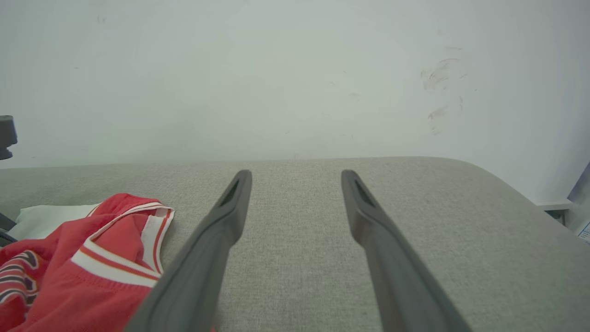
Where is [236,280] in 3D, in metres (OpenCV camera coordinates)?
(-0.049, 0.099, 0.190)

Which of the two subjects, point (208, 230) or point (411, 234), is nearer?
point (208, 230)

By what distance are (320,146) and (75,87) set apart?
62.3 centimetres

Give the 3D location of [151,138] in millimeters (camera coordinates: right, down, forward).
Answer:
(-374, -67, 586)

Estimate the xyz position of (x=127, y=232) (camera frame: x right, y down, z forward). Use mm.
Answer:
(-137, 56, 181)

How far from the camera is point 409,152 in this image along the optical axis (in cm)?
59.1

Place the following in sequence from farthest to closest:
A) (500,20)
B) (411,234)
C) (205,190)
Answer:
(500,20) > (205,190) > (411,234)

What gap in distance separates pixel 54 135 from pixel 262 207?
711 mm

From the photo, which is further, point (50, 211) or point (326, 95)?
point (326, 95)

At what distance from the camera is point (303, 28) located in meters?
0.461

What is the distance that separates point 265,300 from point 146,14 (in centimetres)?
57.7

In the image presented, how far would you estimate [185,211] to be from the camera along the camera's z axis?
267 mm

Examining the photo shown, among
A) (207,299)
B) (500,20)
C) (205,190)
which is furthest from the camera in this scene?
(500,20)

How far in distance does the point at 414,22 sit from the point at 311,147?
348mm

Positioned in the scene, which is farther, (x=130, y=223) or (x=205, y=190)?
(x=205, y=190)

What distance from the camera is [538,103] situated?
523 mm

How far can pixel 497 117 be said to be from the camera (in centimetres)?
54.3

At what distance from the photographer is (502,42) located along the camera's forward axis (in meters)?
0.465

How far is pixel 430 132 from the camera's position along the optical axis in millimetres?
563

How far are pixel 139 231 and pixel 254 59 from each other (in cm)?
41.3

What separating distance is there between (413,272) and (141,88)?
0.644 meters

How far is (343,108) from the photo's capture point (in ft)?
1.768

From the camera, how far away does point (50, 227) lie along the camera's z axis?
0.246 meters
